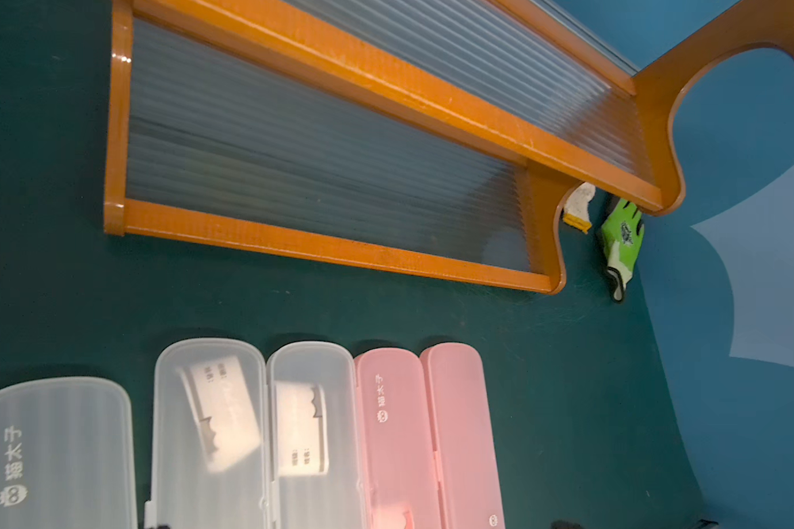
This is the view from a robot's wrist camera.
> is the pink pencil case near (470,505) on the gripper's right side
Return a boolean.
true
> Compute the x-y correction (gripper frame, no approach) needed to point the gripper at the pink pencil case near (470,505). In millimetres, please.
Move 99 millimetres right and 231 millimetres down.
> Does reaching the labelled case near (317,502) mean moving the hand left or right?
Easy: left.
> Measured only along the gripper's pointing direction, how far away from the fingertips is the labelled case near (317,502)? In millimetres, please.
Still 129 millimetres.
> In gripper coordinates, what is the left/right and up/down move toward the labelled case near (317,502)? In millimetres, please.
Shift 34 millimetres left and 162 millimetres down.
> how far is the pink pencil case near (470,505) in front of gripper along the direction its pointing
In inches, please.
That'd be 7.0 inches.
